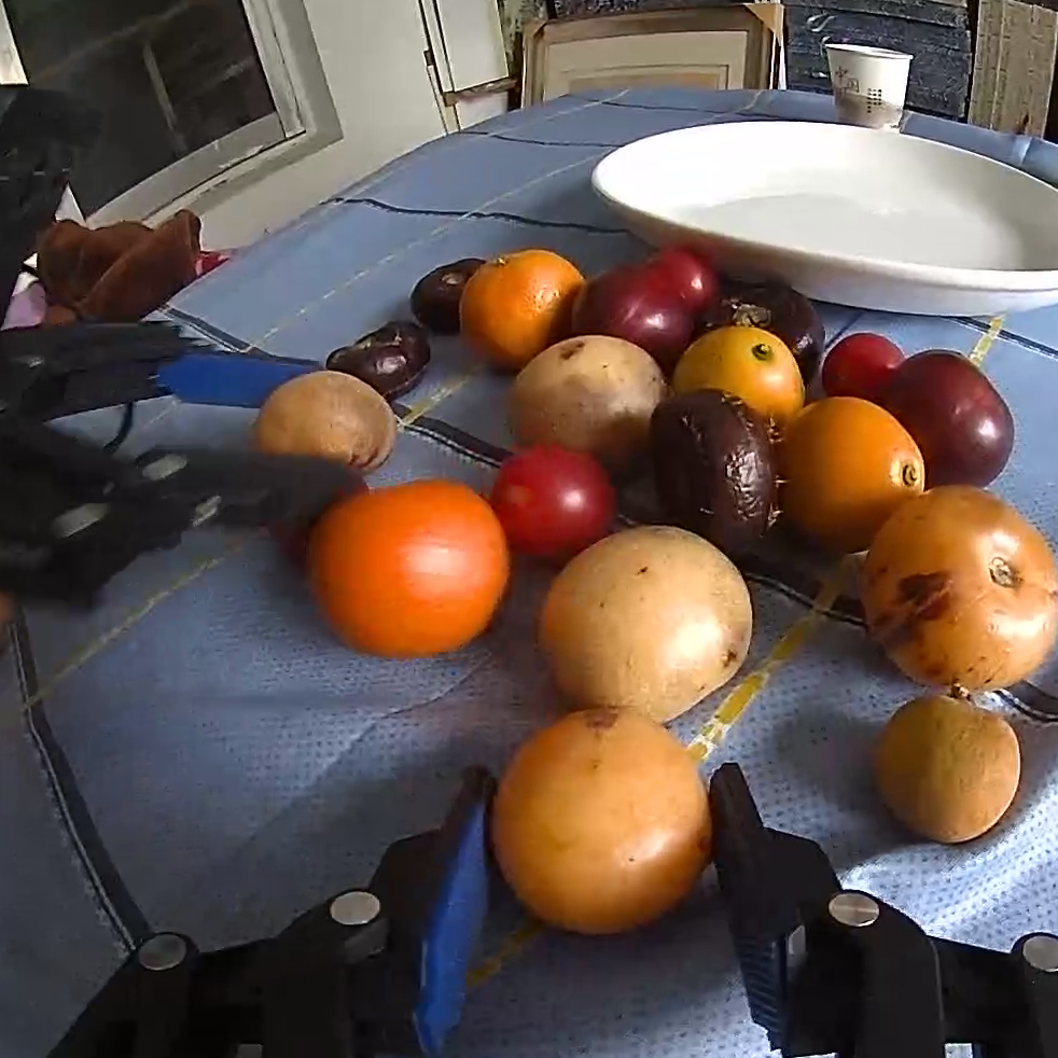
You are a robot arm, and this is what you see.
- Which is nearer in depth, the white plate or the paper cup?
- The white plate is nearer the lens.
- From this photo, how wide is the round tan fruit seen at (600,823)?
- That'd be about 0.04 meters.
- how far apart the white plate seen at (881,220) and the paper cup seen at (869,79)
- Straight line: 0.23 meters.
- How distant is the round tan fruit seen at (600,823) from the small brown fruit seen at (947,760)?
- I'd say 0.06 meters.
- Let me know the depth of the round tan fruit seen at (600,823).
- Approximately 0.10 meters.
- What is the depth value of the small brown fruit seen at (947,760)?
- 0.11 meters from the camera.
